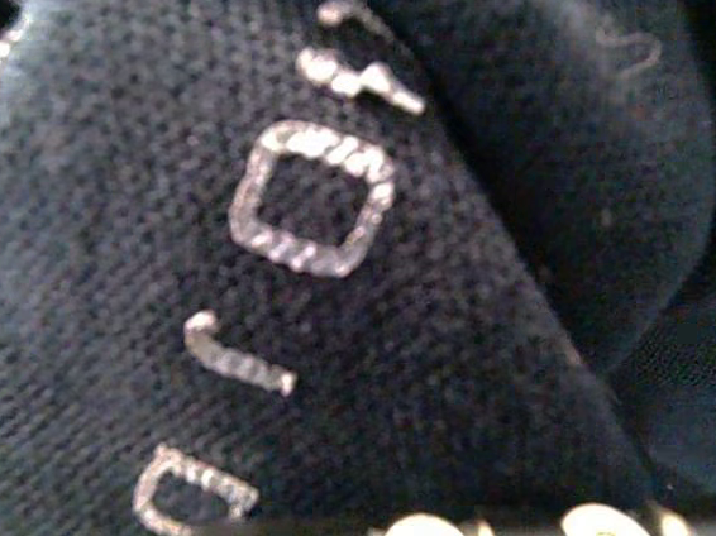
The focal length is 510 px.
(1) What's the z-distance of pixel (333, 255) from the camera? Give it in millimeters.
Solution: 60 mm
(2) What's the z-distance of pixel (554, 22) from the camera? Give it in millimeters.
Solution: 60 mm
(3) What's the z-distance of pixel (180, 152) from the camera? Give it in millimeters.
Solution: 61 mm
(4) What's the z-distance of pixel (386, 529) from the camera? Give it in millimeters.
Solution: 61 mm
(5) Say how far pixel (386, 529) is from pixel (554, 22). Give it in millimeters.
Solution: 63 mm
